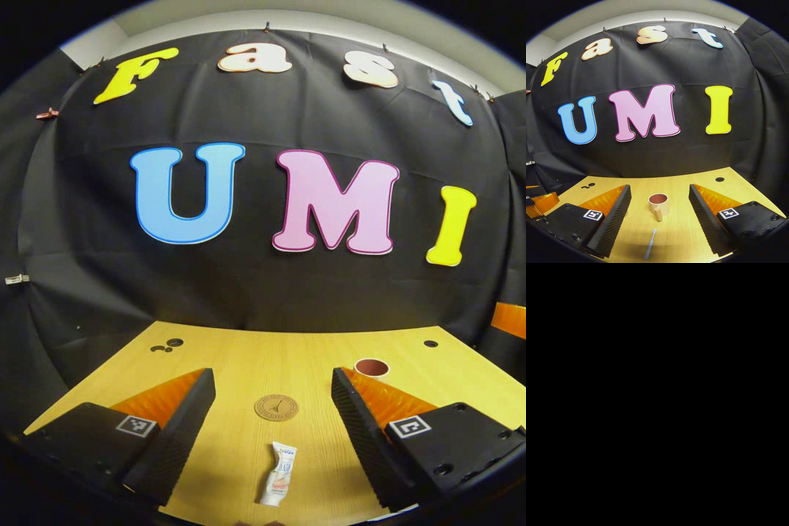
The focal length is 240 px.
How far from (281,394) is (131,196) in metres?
0.727

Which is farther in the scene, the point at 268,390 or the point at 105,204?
the point at 105,204

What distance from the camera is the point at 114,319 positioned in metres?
0.697

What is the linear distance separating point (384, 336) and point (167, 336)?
0.721 meters

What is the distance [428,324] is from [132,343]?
1031mm

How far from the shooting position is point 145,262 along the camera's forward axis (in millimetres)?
677

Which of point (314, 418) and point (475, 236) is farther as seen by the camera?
point (475, 236)

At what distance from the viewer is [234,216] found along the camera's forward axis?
2.074 feet

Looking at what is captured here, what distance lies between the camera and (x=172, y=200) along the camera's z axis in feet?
2.003

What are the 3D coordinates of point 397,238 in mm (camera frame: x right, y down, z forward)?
(405, -88, 624)

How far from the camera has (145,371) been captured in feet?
1.538

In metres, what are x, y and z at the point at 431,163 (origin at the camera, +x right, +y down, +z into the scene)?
(0.529, -0.367, 0.539)

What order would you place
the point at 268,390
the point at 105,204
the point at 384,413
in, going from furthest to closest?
the point at 105,204 > the point at 268,390 > the point at 384,413

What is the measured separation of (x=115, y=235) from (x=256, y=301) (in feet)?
1.708

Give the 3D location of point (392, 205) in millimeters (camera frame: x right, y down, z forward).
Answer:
(378, -196, 598)

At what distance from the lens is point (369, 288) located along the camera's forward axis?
0.675 m

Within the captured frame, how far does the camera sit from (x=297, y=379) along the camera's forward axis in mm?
492

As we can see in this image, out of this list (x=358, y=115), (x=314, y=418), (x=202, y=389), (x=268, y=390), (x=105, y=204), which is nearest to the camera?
(x=202, y=389)

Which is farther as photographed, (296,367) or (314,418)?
(296,367)

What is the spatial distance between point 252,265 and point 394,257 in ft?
1.426

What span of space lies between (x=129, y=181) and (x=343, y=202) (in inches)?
25.04

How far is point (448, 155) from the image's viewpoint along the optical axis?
0.517 metres

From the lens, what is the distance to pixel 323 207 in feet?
2.014
